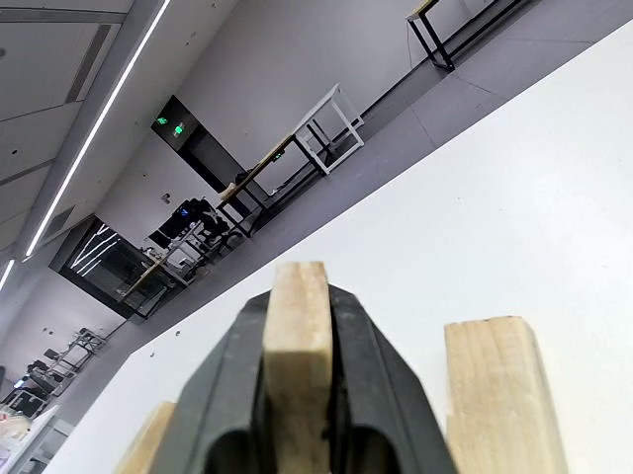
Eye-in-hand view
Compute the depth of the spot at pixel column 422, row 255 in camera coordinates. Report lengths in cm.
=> 24.3
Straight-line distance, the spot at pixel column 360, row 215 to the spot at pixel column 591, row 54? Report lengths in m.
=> 0.255
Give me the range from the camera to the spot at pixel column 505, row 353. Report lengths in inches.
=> 5.2
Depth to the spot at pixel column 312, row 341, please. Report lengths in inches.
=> 2.4
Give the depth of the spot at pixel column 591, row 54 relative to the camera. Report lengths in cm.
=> 25.9
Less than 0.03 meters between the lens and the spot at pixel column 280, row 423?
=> no
